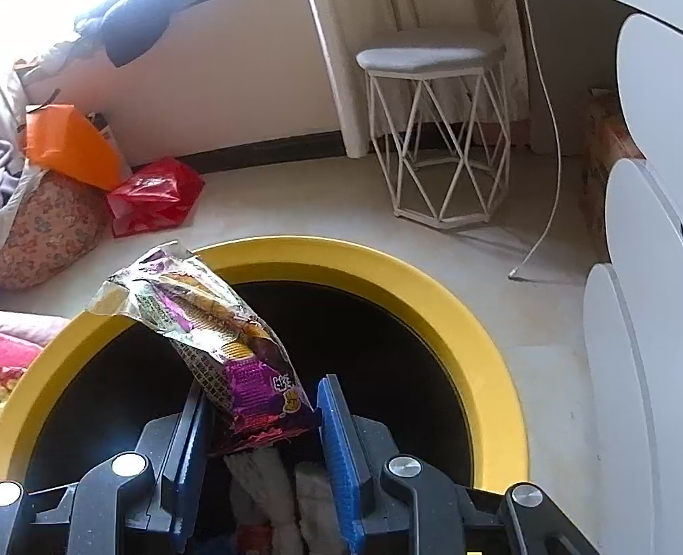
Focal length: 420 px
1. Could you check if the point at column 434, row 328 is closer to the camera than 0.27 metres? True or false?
True.
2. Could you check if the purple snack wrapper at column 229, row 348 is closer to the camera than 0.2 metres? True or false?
True.
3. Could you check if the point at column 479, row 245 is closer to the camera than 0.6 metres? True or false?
False.
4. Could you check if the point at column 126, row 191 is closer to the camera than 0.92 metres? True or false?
False.
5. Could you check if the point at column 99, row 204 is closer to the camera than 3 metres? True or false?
True.
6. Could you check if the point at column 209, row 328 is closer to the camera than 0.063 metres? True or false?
False.
